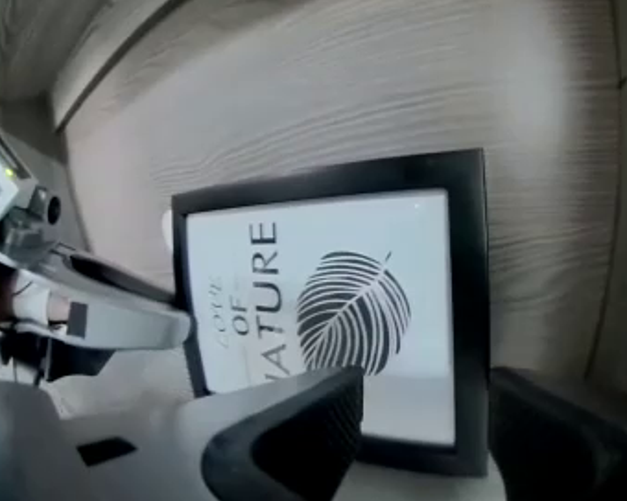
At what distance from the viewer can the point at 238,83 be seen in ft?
0.51

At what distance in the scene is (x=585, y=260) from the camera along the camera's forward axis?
0.09 metres

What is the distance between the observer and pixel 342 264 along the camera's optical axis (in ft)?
0.41

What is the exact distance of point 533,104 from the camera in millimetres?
79

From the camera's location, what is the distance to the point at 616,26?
45 millimetres

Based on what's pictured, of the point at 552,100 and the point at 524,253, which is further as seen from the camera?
the point at 524,253

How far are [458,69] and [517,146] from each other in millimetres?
42

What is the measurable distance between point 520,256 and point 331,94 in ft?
0.40

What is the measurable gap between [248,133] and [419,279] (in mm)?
128

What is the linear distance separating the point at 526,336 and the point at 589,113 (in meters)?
0.12

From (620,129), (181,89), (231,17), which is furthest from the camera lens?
(181,89)

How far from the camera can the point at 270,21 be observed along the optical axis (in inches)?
5.12

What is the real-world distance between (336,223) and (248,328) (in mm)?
85

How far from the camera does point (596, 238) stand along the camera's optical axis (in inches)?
3.12

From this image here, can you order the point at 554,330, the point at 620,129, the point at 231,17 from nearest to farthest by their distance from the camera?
the point at 620,129
the point at 554,330
the point at 231,17

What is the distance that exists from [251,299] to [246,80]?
0.401 ft

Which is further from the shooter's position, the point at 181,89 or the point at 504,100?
the point at 181,89

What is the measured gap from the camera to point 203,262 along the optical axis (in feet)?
0.60

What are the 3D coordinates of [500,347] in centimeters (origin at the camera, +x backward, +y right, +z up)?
(-12.4, 9.7, -5.6)

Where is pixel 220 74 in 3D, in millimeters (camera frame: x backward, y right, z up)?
(-160, -63, 104)

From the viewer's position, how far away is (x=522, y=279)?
10.6 centimetres

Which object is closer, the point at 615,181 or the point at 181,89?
the point at 615,181

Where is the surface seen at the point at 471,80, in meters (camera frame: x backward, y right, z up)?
(-0.090, 0.060, 0.072)
